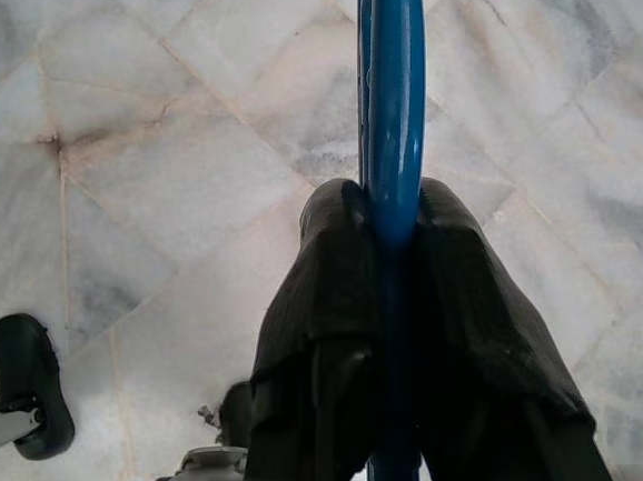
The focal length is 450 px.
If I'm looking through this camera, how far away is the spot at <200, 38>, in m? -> ~0.68 m
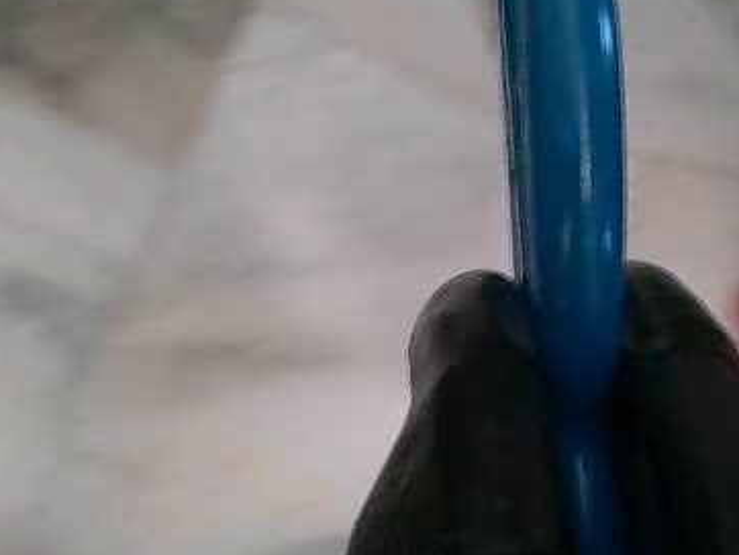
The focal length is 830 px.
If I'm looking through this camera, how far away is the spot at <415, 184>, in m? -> ~0.89 m
